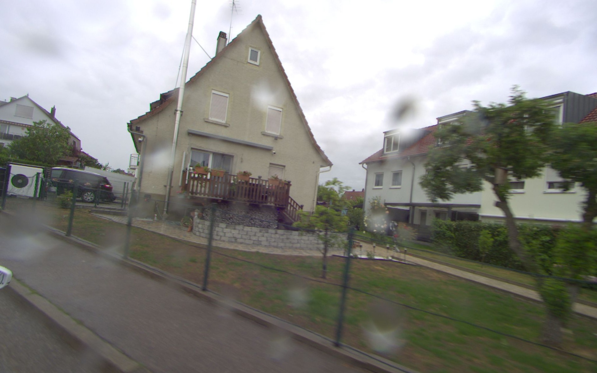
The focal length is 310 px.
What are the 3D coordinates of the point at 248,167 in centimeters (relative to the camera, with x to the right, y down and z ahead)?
(-245, -128, 1474)

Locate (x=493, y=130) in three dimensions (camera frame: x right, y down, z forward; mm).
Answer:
(2959, -952, 4683)

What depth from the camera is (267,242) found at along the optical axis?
381 inches

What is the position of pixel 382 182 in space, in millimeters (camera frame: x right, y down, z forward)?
(6731, -994, 25042)

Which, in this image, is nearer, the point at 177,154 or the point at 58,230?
the point at 58,230

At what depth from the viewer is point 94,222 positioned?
30.7 feet

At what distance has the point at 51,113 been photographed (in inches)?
2013

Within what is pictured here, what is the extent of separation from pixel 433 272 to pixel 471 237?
5800 millimetres

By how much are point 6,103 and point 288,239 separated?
53542 mm

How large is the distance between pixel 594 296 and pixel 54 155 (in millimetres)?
44864

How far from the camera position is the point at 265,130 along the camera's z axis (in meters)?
15.1

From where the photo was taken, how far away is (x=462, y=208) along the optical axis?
16471mm

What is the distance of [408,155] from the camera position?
2142 cm

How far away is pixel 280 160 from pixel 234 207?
4.35 meters

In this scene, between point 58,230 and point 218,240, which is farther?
point 218,240

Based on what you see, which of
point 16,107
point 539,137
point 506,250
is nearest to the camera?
point 539,137

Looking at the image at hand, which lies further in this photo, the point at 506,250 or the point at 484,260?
the point at 484,260

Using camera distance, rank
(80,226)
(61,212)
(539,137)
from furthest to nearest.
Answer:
1. (61,212)
2. (80,226)
3. (539,137)

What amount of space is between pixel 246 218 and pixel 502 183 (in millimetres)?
9157

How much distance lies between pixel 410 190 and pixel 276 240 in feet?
48.7

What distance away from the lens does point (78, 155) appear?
43876 millimetres

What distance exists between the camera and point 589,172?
12.8 ft

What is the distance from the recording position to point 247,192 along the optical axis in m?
11.9
